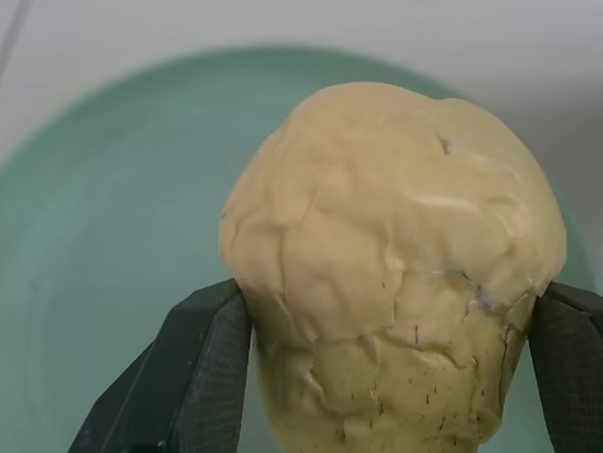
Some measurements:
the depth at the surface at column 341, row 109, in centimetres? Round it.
Approx. 9 cm
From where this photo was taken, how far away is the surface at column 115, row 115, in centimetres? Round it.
Approx. 20 cm
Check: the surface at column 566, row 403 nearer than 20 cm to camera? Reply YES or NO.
YES
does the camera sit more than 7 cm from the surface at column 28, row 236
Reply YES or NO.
YES
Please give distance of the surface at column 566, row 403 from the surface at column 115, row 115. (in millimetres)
Approx. 181 mm
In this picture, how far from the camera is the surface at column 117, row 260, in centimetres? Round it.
Approx. 17 cm
